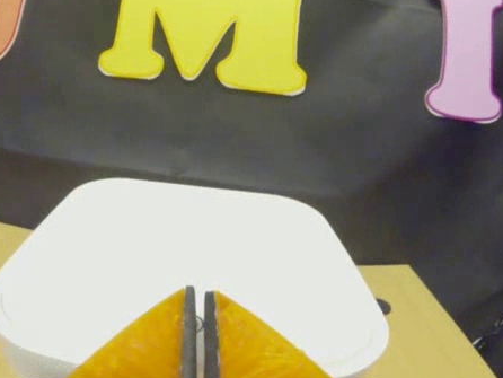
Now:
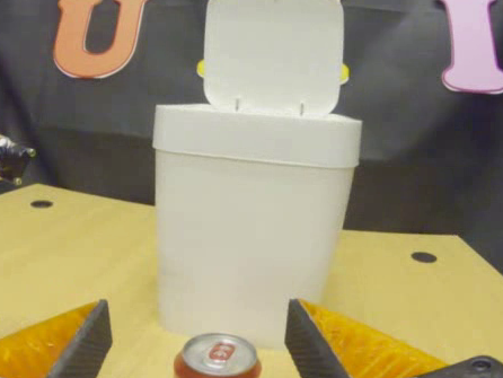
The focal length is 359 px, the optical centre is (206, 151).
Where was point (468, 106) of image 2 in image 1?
[449, 135]
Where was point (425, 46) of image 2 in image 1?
[409, 54]
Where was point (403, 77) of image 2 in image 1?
[375, 92]
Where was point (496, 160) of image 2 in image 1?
[466, 194]
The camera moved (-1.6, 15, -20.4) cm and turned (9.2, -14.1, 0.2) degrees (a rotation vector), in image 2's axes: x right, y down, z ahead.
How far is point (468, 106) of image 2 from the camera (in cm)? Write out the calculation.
Same point in image 1: (449, 135)
Lens distortion: too large to triangulate
Depth ≈ 61.9 cm
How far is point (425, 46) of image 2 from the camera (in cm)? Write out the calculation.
Same point in image 1: (409, 54)
Lens distortion: too large to triangulate
Depth ≈ 64.7 cm
